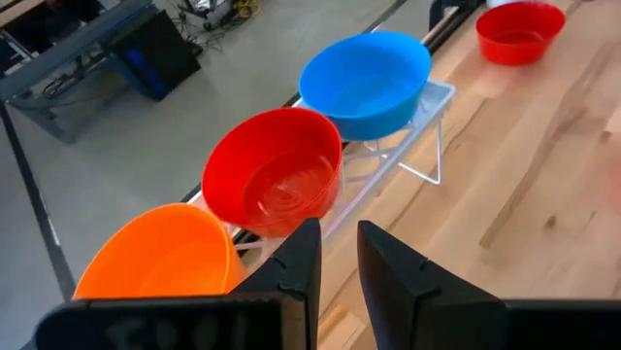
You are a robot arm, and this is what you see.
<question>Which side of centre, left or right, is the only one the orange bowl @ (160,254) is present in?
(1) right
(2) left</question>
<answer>(2) left</answer>
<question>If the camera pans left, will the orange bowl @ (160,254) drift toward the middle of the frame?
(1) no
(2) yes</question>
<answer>(2) yes</answer>
